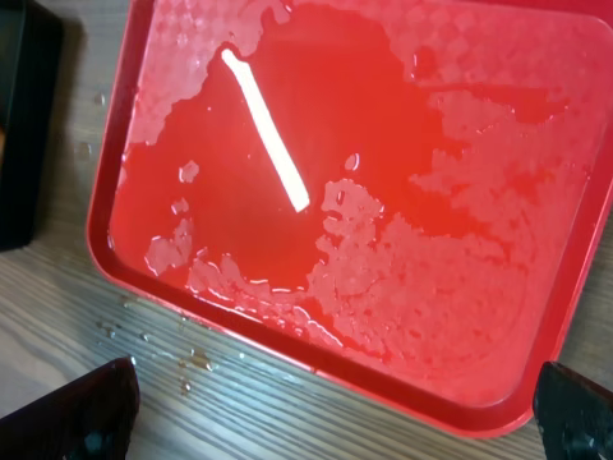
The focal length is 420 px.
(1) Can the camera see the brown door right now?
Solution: no
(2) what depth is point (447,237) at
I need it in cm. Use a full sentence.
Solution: Looking through the camera, point (447,237) is about 28.5 cm away.
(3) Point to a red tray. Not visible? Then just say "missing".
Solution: (505,152)
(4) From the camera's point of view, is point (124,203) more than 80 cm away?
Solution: no
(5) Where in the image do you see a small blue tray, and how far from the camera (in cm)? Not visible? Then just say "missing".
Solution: missing
